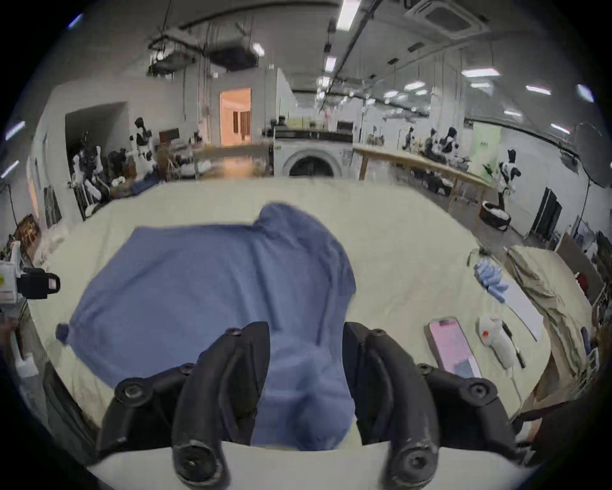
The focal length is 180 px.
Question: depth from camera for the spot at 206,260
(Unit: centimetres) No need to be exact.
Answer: 35

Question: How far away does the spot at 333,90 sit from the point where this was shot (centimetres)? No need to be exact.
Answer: 526

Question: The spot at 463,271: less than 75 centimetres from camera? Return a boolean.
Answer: True

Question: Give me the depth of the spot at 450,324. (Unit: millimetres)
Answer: 241

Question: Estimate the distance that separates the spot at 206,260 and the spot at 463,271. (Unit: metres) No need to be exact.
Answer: 0.65

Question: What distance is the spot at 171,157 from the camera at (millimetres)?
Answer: 3282

